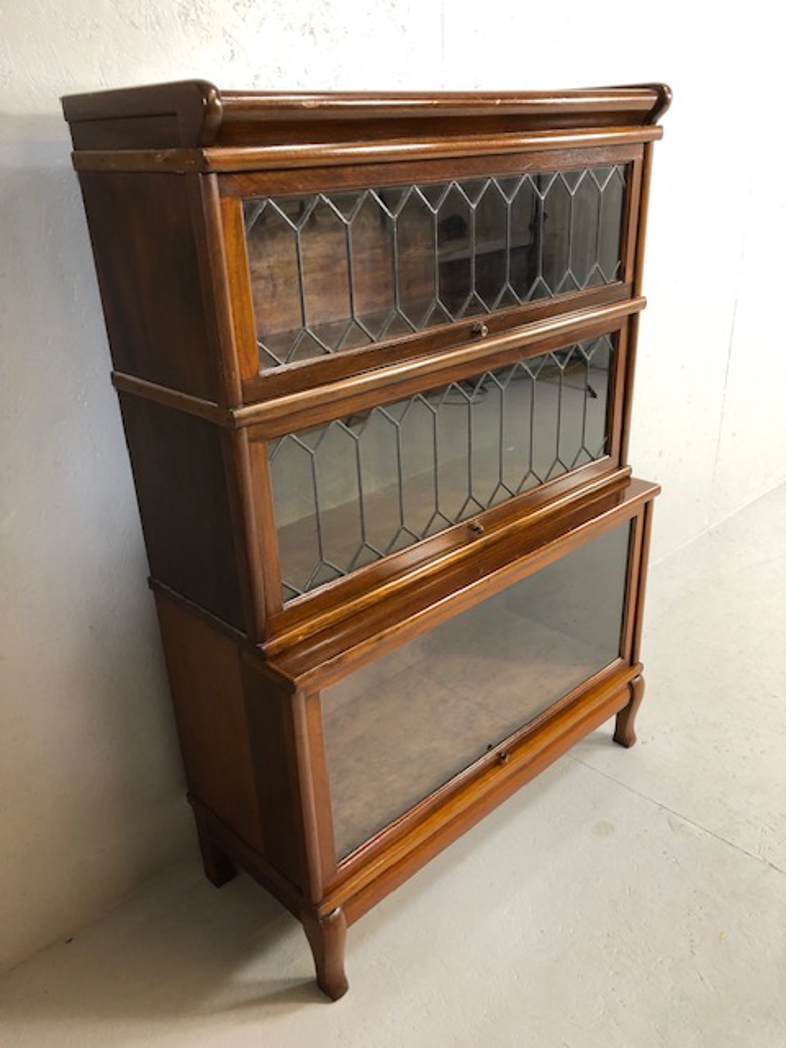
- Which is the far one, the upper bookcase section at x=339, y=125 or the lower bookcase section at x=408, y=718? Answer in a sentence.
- That would be the lower bookcase section.
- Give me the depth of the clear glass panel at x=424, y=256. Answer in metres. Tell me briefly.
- Estimated at 1.96 m.
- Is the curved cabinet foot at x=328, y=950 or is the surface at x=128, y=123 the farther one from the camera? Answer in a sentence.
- I'd go with the curved cabinet foot at x=328, y=950.
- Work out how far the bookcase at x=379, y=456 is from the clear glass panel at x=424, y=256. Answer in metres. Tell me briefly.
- Around 0.30 m.
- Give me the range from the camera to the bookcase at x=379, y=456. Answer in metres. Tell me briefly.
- 2.02 m or so.
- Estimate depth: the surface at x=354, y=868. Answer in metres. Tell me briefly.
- About 2.13 m from the camera.
